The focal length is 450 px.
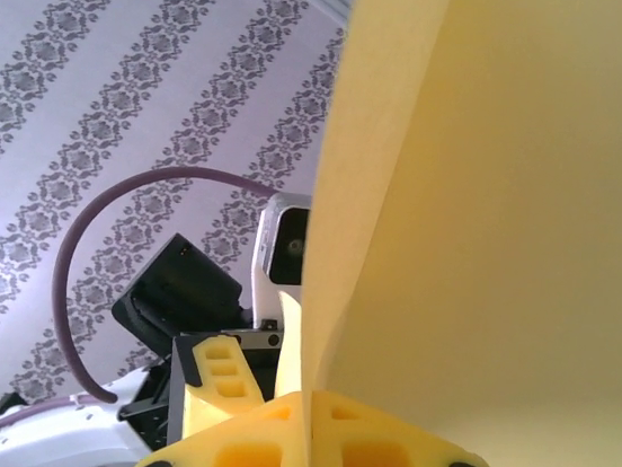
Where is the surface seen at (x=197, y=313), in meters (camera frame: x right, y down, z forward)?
(-0.067, 0.047, 0.261)

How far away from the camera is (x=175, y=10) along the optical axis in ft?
2.48

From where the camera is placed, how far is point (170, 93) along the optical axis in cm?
75.6

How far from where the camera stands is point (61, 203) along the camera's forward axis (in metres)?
0.72

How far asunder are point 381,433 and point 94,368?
30.73 inches

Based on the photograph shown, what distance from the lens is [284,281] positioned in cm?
21.2

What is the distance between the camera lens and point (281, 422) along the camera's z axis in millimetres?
75

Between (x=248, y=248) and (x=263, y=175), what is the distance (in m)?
0.13

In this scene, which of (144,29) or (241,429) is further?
(144,29)

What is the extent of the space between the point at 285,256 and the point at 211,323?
3.37 inches

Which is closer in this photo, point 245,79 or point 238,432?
point 238,432

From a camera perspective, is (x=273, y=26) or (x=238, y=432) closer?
(x=238, y=432)

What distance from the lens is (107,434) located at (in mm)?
327

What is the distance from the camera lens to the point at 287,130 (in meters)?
0.80

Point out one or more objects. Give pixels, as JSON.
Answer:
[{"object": "sheet", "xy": [491, 197]}]

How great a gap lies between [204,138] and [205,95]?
7.4 cm

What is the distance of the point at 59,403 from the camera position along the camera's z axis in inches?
14.62

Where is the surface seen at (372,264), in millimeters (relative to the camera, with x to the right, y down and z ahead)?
(18, 9, 129)
